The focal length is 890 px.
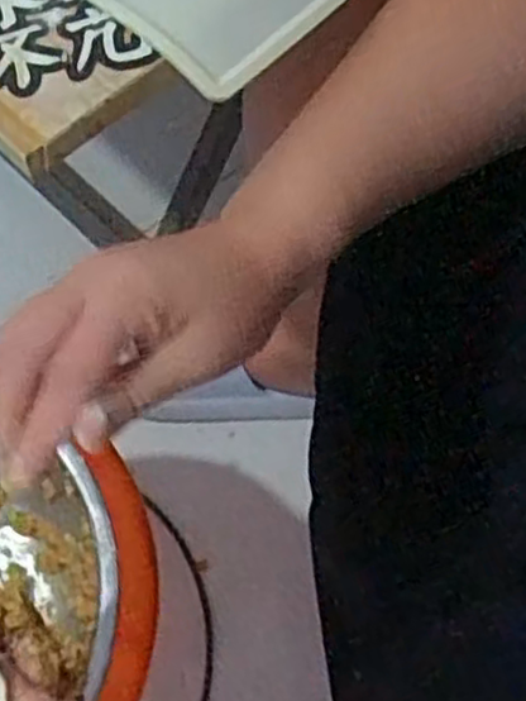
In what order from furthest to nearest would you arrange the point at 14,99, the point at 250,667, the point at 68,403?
the point at 250,667 > the point at 14,99 > the point at 68,403

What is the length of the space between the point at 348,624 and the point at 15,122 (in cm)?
41.8

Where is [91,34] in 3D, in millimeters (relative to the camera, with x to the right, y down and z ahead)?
(-71, -131, 357)

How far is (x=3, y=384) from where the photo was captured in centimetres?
30.7

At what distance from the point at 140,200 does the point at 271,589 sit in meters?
0.39

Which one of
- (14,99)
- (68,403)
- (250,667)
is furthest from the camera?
(250,667)

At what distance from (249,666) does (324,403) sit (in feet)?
0.98

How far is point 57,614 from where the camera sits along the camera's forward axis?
47.7 cm

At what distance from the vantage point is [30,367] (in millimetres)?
306

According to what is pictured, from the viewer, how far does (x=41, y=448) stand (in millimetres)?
302

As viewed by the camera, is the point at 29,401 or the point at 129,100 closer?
the point at 29,401

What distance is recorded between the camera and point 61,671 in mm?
435

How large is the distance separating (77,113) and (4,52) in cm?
4.5

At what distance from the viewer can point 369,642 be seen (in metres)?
0.60

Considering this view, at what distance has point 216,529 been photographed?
2.619ft

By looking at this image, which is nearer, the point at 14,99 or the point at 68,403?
the point at 68,403

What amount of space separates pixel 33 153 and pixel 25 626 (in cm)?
25.3

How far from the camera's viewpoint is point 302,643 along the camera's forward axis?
0.79 metres

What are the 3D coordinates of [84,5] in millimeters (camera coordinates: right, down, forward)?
(-75, -145, 363)

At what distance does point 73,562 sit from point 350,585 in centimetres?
21.4

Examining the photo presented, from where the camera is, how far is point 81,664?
44.0 cm

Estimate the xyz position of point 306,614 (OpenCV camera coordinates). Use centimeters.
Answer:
(3.7, 22.9, 79.6)

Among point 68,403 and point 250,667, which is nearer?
point 68,403
